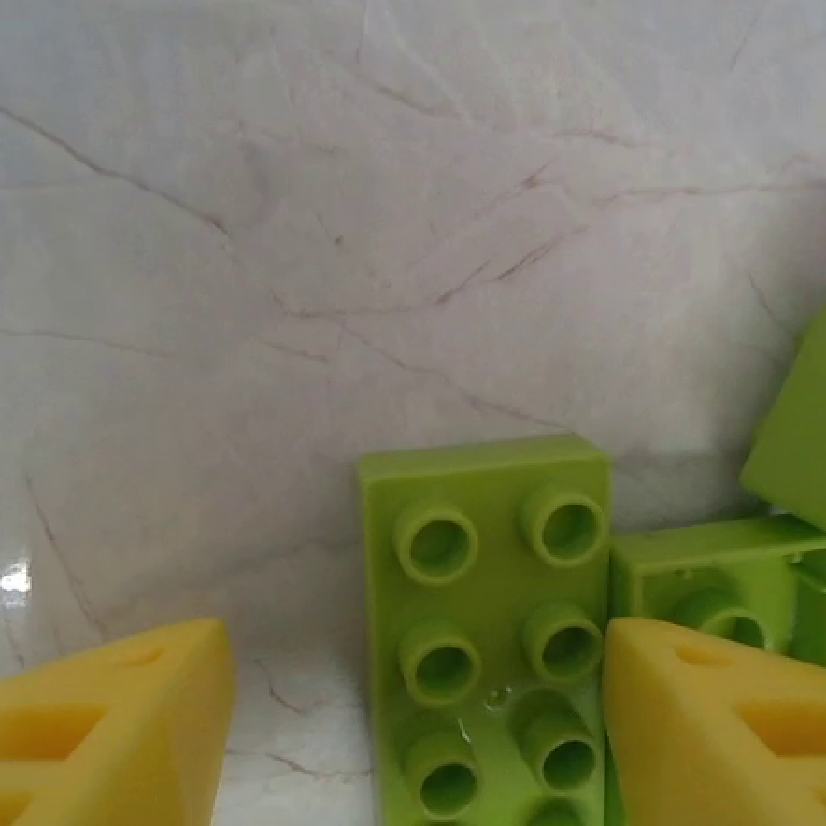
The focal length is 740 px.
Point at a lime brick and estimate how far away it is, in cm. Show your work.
Position in the image: (496, 630)
Edges: (369, 630), (602, 630)
Span in pixels = 602 − 369 = 233 px
True span ≈ 2.9 cm
Depth = focal length × true span ÷ span in pixels = 740 × 2.9 ÷ 233 = 9.2 cm
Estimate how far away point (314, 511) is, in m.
0.10
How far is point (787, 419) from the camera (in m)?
0.10
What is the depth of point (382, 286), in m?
0.09
